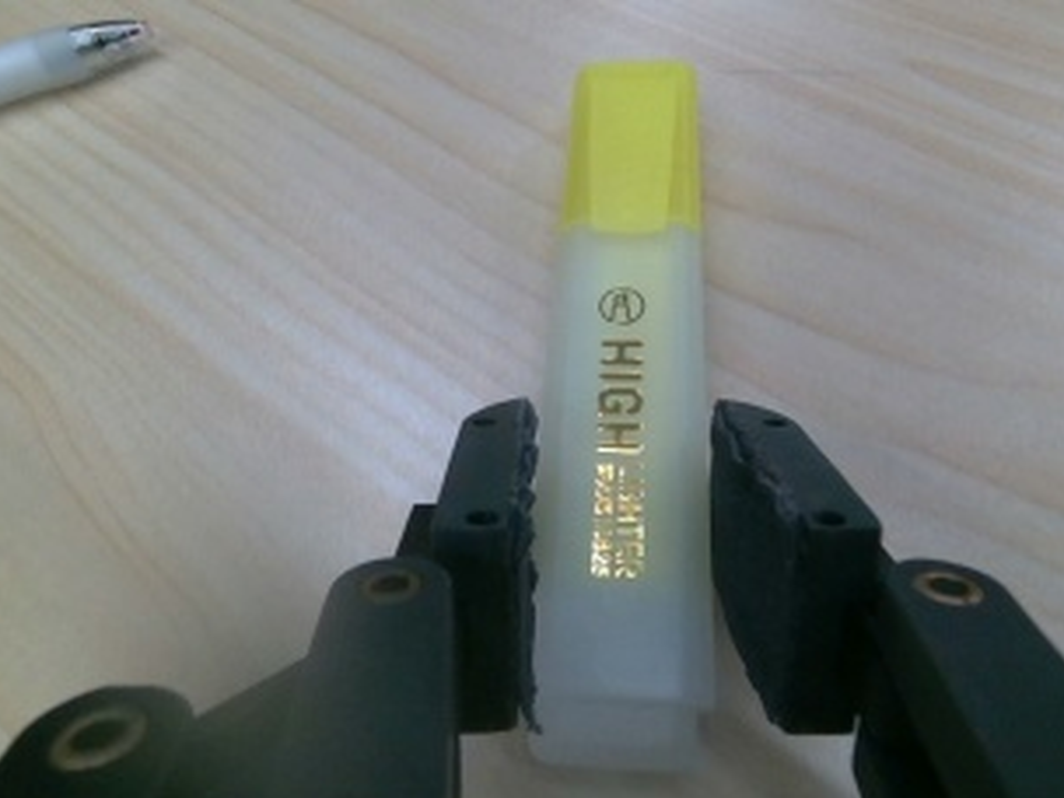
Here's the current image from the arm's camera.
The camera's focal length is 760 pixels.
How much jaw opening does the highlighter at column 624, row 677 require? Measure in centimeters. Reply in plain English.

The highlighter at column 624, row 677 is roughly 2.0 centimeters across.

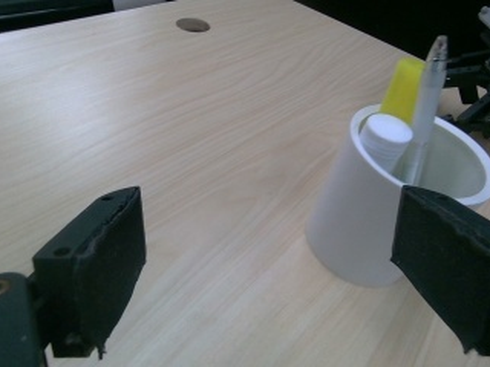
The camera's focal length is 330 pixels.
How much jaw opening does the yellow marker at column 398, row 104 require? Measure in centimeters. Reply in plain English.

The yellow marker at column 398, row 104 is roughly 1.5 centimeters across.

